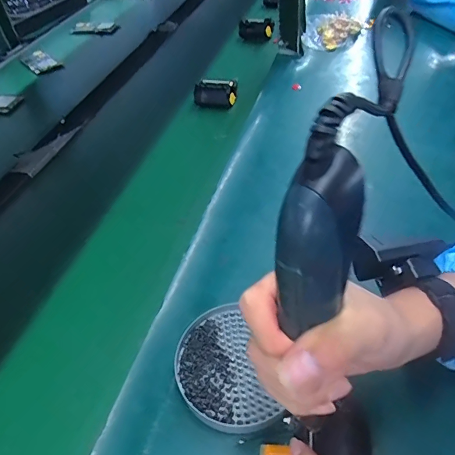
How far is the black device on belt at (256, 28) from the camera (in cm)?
94.6
